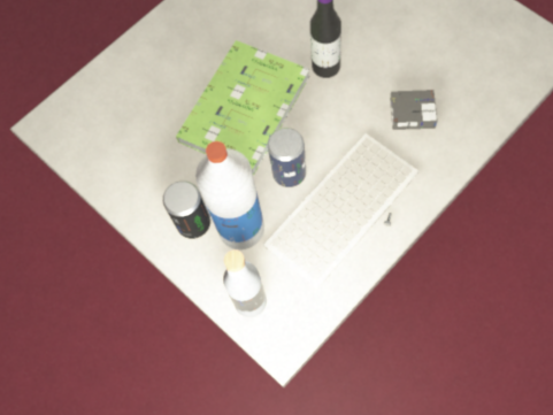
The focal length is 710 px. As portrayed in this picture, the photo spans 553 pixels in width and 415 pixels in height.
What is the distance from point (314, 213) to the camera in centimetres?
130.8

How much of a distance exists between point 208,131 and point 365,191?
0.326 m

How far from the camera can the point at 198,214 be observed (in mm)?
1242

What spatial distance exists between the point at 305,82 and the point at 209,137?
230mm

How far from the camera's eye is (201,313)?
7.040ft

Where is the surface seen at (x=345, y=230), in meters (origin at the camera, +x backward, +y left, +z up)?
(-1.290, -0.126, -0.042)

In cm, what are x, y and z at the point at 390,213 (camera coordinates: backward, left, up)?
(-130.4, -21.1, -1.1)

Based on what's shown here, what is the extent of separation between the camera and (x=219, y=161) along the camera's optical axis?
104.3cm

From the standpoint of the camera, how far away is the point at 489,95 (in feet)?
4.586

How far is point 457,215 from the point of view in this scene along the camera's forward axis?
220.8 cm

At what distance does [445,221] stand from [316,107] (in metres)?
0.939

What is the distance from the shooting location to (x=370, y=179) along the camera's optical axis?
4.351ft

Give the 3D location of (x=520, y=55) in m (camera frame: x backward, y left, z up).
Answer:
(-1.430, -0.499, 0.311)

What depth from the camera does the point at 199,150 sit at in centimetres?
139.3

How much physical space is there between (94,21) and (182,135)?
4.659ft

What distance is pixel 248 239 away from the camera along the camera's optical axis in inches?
50.08

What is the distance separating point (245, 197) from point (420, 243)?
117.6 cm
